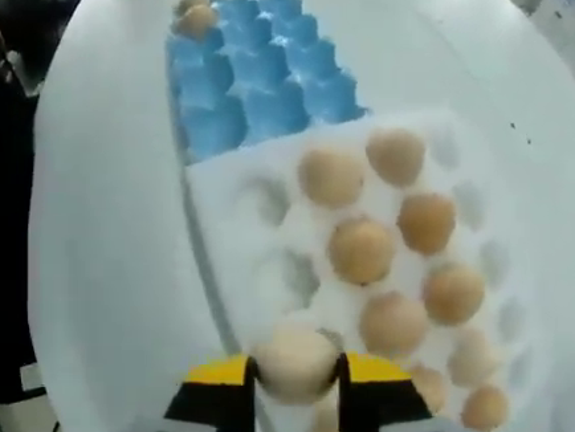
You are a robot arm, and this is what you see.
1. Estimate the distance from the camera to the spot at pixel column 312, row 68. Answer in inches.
8.9in
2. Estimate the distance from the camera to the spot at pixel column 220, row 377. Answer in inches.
3.2in
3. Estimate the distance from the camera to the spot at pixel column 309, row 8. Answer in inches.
11.5in
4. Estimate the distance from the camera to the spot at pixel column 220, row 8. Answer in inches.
9.3in
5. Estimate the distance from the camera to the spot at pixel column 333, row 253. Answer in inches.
6.5in
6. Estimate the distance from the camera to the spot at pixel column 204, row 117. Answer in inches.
7.9in
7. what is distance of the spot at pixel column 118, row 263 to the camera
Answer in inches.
7.4in
